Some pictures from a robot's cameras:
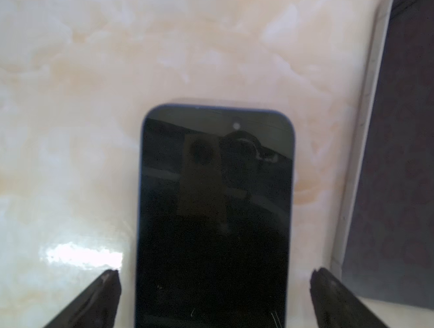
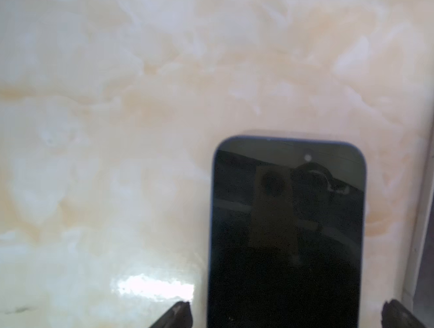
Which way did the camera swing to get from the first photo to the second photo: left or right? left
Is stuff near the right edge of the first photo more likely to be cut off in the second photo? yes
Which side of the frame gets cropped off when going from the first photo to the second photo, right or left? right
